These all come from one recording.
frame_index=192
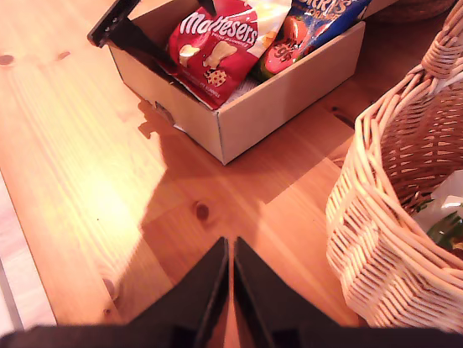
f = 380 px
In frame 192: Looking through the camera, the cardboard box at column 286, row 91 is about three hundred seventy-one millimetres away.
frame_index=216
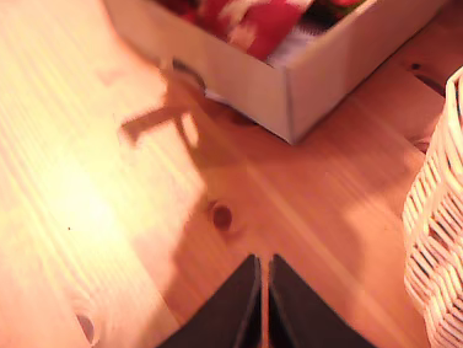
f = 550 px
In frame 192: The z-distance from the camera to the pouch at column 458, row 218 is two hundred fifty-three millimetres.
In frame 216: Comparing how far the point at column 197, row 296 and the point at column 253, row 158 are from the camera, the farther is the point at column 253, row 158.
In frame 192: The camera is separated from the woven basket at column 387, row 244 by two hundred one millimetres.
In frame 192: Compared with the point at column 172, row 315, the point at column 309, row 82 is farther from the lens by three hundred eight millimetres.
